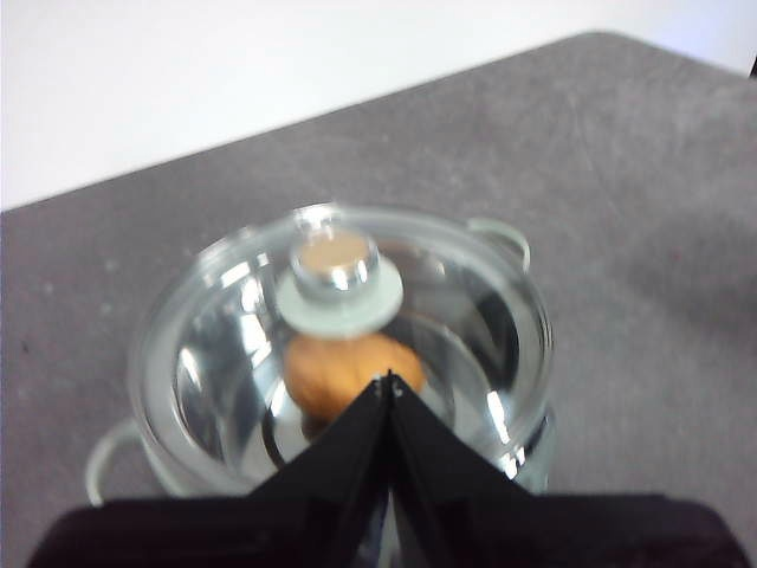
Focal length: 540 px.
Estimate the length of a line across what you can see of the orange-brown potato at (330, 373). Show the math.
True span ~ 9.0 cm
Opposite edges: (287, 388), (407, 347)
Span in pixels = sqrt((407 - 287)**2 + (388 - 347)**2) = 127 px
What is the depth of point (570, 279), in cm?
53.0
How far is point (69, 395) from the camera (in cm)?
46.7
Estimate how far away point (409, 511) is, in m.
0.095
